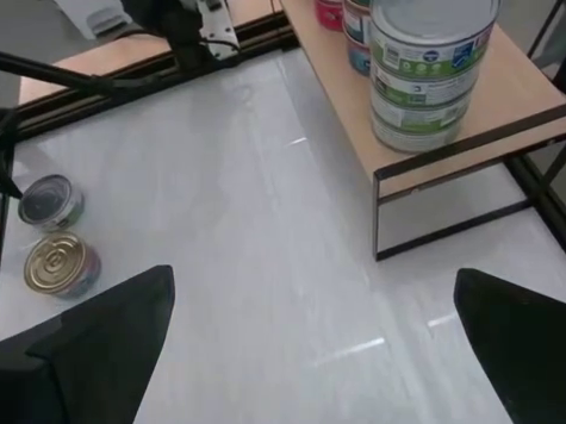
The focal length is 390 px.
the green-labelled can @ 429,33 to the round can @ 61,269 straight line - 49.4 cm
the round can @ 61,269 width estimate - 9.2 cm
